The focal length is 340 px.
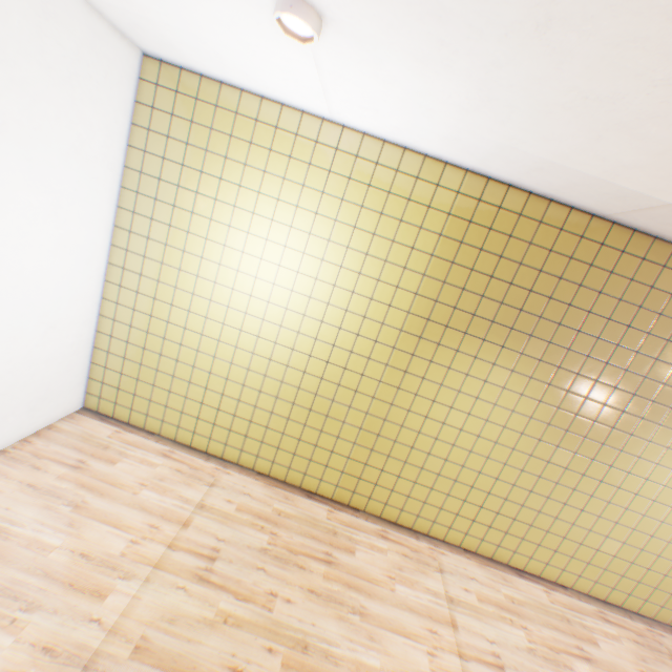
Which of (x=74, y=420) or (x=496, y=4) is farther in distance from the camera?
(x=74, y=420)

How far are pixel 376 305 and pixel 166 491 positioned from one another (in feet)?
10.6

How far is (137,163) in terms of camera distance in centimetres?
387

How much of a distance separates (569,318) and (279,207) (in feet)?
11.5

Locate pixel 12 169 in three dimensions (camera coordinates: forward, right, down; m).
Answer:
(2.77, -2.67, -1.37)

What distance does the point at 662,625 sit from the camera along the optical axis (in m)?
4.52

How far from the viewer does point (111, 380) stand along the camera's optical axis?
4.55 meters

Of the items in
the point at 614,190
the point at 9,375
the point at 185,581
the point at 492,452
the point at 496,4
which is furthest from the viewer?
the point at 492,452

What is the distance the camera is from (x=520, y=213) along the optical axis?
360cm

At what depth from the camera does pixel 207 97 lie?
3.64 m

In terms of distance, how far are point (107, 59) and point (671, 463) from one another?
7.59 metres

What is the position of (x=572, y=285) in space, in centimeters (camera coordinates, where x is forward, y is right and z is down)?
(371, 262, -56)

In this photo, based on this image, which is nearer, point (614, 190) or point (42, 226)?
point (614, 190)

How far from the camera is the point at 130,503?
357 centimetres

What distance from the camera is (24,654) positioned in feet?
7.45

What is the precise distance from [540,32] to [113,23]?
3.70 meters

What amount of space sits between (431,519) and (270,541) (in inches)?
86.6

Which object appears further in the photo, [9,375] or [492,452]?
[492,452]

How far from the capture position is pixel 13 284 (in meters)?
3.12

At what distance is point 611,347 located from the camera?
382cm

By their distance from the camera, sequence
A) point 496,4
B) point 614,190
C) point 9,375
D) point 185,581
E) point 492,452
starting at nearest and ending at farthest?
point 496,4
point 614,190
point 185,581
point 9,375
point 492,452

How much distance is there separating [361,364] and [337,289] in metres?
0.98

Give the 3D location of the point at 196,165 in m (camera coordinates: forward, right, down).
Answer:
(3.81, -1.58, -1.94)
